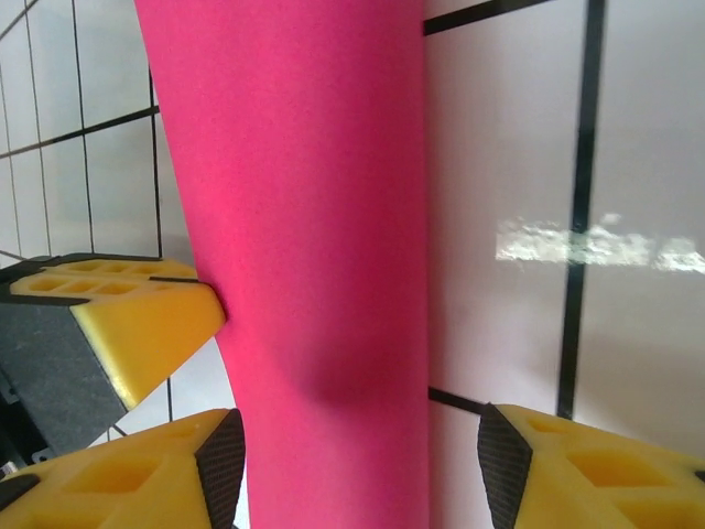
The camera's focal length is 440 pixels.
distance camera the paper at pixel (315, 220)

107 millimeters

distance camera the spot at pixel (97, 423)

130 millimeters

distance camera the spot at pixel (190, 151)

124 millimeters

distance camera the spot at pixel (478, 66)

106 millimeters

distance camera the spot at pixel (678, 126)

82 millimeters

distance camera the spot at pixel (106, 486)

69 millimeters

